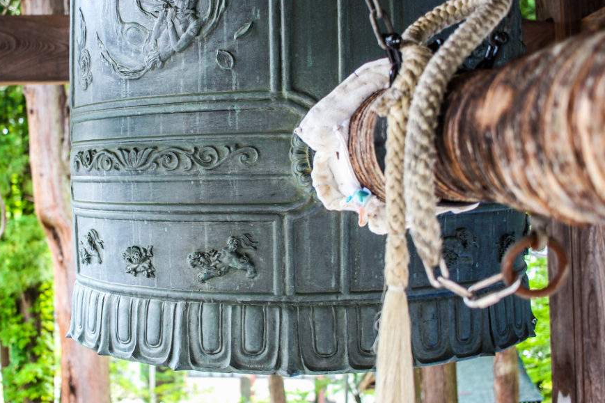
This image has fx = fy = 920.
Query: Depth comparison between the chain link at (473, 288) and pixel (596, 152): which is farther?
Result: the chain link at (473, 288)
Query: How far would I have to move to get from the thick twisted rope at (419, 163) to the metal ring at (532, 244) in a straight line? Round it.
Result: 0.2 m
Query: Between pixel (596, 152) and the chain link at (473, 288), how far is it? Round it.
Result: 0.4 m
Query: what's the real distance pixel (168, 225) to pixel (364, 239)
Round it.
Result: 0.4 m
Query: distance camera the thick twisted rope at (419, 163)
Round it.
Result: 1.3 m
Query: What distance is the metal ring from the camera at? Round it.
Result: 1.3 m
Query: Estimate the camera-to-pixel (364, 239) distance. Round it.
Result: 2.0 m
